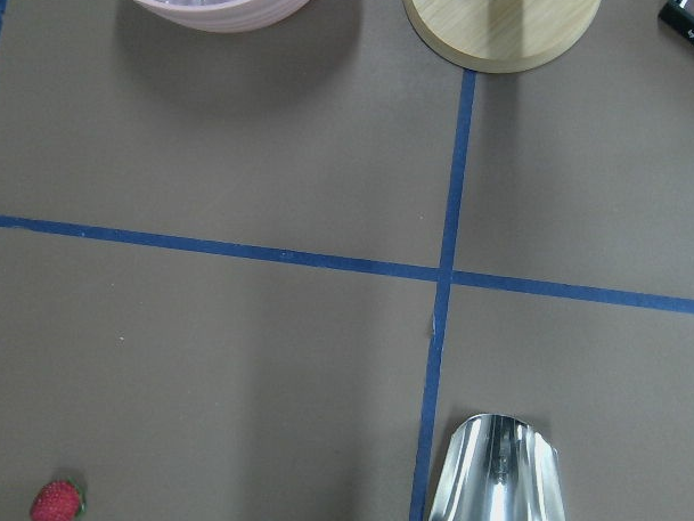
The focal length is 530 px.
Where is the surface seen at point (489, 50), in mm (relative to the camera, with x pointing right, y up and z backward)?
(105, 155, -387)

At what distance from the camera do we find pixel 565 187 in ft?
1.26

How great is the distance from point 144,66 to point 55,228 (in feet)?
0.49

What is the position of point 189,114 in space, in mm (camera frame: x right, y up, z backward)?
(-126, 117, -421)

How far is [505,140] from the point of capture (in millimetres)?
392

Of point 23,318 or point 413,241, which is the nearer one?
point 413,241

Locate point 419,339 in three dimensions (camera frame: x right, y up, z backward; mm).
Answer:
(54, -58, -387)

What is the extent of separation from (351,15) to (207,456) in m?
0.36

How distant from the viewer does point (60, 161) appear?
1.414 feet

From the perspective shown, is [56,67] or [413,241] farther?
[56,67]

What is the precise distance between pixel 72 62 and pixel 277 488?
0.38m

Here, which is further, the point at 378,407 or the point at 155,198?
the point at 155,198

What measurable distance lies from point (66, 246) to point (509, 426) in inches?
14.37

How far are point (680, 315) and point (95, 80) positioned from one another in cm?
48.4

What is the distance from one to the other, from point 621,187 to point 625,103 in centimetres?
6.3

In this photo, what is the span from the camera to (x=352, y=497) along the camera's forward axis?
0.38m

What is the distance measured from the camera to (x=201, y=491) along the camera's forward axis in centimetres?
39.7

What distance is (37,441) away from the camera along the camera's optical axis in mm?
415

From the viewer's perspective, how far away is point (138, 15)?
433 mm

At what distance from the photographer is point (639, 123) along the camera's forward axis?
38.1 cm

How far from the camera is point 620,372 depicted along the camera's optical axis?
36.9 cm
